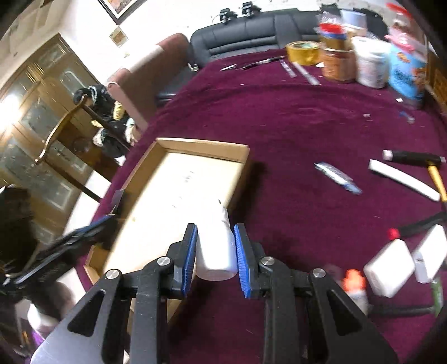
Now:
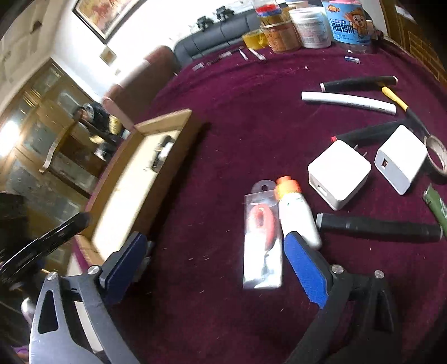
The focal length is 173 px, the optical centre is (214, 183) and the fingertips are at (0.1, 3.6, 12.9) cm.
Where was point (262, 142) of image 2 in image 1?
[330, 216]
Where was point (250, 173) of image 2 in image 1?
[318, 254]
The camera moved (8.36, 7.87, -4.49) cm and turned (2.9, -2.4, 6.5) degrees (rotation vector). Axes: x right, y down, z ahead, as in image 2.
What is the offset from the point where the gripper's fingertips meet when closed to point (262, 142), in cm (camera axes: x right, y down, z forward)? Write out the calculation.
In image 1: (330, 216)
Lens distortion: too large to triangulate
Estimated depth ≈ 20.3 cm
Right of the camera ≈ 5.8 cm
Down from the camera ≈ -5.0 cm
From the fingertips = (right, down, depth) − fingertips = (5.8, -5.0, 20.3) − (0.1, 3.6, 12.9) = (5.7, -8.6, 7.4) cm
Would closing now pinch that exact spot? no
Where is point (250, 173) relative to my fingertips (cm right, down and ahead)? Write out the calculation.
In image 1: (318, 254)
Lens distortion: too large to triangulate
Estimated depth ≈ 18.9 cm
Right of the camera = (x − centre x) × depth ÷ focal length = (250 − 214) × 18.9 ÷ 173 = 3.9 cm
Down from the camera = (y − centre y) × depth ÷ focal length = (173 − 183) × 18.9 ÷ 173 = -1.1 cm
From the fingertips = (right, down, depth) − fingertips = (3.9, -1.1, 18.9) − (0.1, 3.6, 12.9) = (3.8, -4.7, 6.0) cm
Would closing now pinch that exact spot? no
